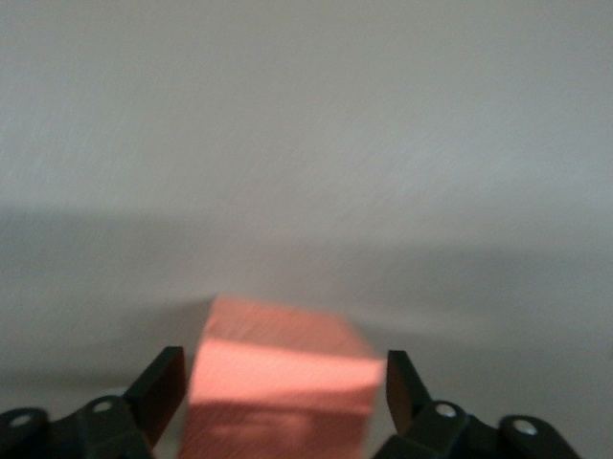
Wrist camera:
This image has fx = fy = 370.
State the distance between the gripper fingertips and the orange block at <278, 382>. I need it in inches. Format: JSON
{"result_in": 1.6}

